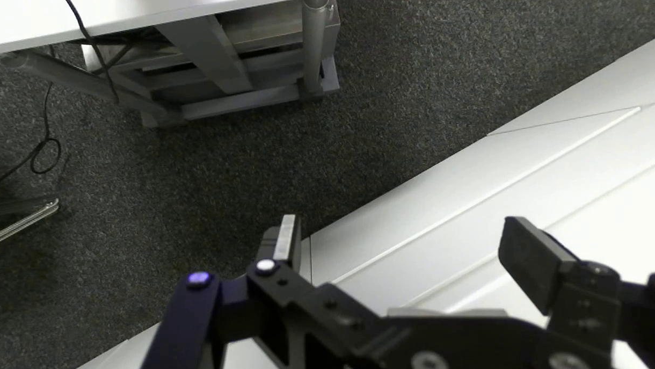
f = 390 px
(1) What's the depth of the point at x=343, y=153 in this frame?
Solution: roughly 1.26 meters
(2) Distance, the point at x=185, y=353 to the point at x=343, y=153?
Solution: roughly 1.19 meters
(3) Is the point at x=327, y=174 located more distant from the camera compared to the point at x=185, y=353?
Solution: yes
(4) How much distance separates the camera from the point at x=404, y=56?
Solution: roughly 1.25 meters
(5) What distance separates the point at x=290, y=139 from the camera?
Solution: roughly 1.25 meters
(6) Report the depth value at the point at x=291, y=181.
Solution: roughly 1.26 meters
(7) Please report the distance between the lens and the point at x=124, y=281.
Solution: roughly 1.26 meters
